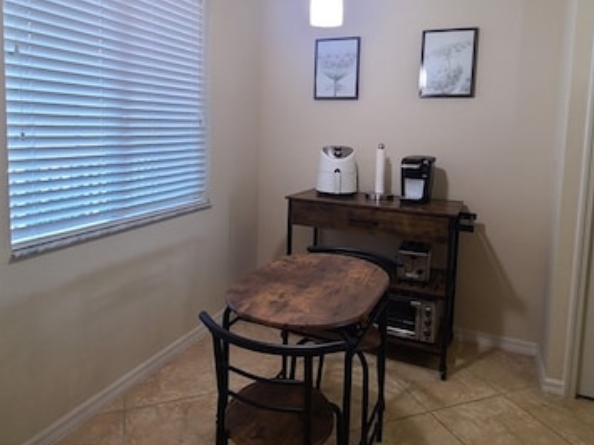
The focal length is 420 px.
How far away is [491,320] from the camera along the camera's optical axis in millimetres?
2943

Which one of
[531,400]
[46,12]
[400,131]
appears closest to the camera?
[46,12]

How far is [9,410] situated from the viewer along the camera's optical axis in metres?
1.75

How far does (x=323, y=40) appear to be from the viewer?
292cm

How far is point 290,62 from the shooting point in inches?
121

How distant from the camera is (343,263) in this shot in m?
1.90

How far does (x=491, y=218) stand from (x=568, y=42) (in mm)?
1118

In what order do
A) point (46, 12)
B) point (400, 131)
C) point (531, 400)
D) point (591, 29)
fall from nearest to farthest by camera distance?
point (46, 12), point (591, 29), point (531, 400), point (400, 131)

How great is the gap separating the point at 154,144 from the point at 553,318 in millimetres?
2368

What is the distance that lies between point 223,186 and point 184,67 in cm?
86

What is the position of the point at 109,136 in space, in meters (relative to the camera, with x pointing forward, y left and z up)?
(2.01, 0.93, 0.44)

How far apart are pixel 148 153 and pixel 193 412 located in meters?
1.34

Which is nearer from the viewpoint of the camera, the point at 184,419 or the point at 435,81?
the point at 184,419

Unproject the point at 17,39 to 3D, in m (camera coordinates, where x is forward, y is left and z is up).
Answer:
(1.52, 1.09, 0.72)

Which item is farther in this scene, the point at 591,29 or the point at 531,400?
the point at 531,400

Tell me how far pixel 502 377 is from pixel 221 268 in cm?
186

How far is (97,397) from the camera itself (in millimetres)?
2165

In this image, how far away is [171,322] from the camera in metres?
2.62

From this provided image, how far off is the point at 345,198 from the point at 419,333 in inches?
35.7

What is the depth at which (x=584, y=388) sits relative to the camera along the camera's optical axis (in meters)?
2.45

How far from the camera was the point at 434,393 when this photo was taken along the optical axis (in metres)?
2.45

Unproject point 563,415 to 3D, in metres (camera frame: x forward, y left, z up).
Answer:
(2.32, -1.32, -0.93)
